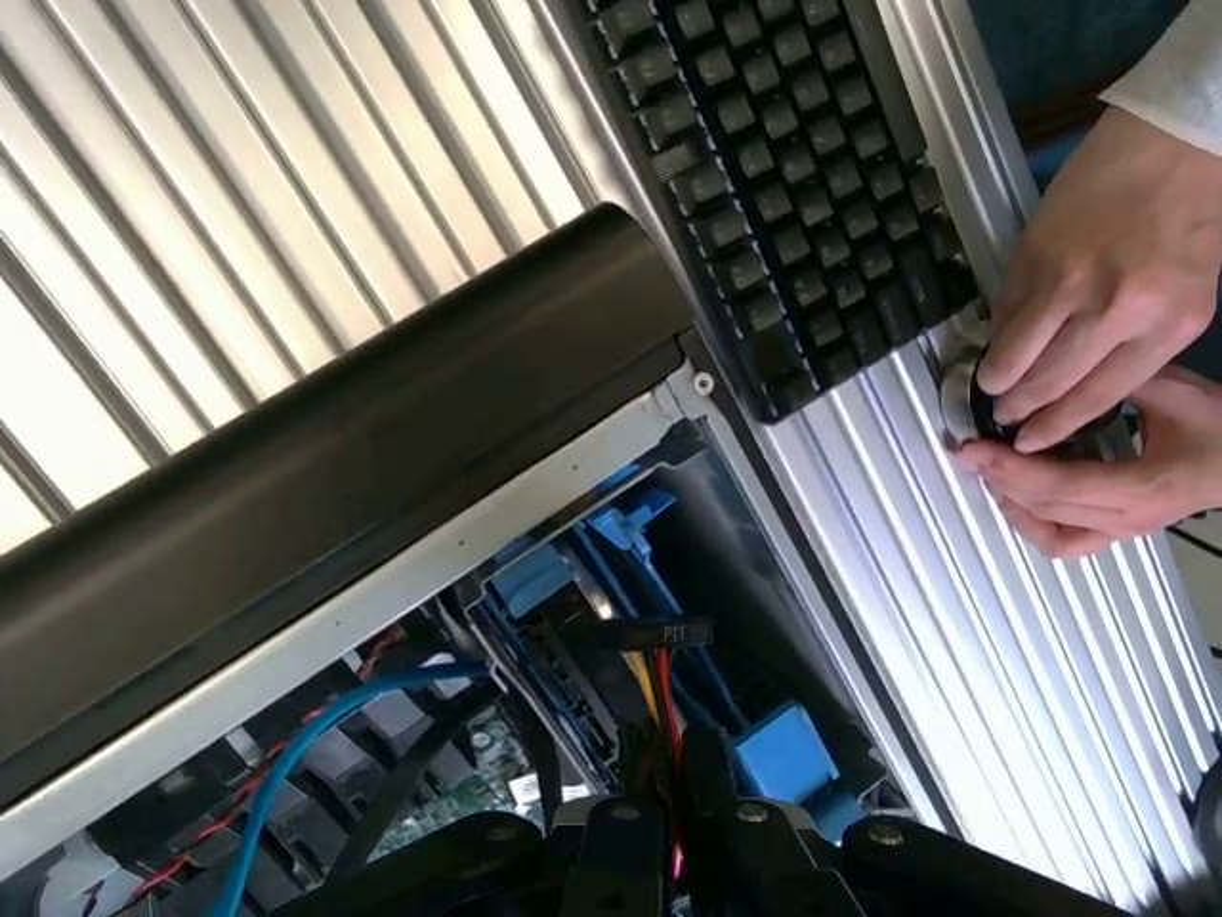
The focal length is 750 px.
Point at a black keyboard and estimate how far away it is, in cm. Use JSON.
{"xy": [770, 113], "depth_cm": 30.8}
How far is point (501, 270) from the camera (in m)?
0.16
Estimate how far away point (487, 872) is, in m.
0.09
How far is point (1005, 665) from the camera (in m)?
0.43
